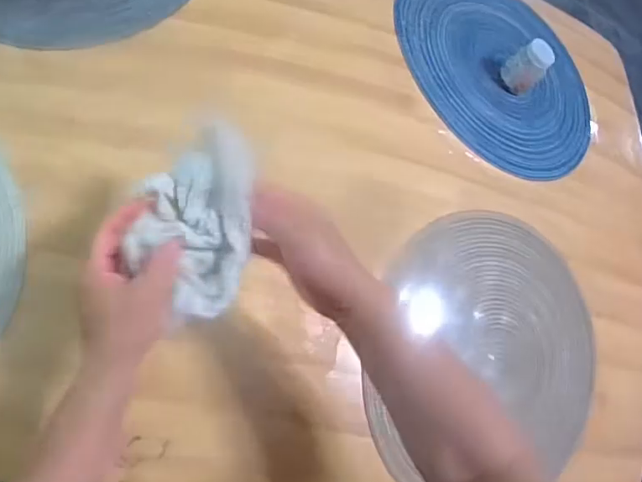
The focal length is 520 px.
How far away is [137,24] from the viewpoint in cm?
54.1

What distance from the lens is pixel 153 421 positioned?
17.88 inches

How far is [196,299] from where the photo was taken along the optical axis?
1.216 ft

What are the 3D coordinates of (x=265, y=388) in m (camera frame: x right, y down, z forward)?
(-0.052, 0.147, 0.505)

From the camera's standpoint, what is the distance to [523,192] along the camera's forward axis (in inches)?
25.04

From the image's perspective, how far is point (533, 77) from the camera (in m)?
0.655

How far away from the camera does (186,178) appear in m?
0.370

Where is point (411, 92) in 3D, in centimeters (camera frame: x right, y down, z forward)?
(12.2, -18.4, 63.5)

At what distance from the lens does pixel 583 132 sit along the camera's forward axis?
0.717m

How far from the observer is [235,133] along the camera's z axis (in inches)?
15.50

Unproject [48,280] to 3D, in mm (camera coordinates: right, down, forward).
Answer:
(-258, 36, 444)

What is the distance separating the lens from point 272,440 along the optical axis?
48.9 cm
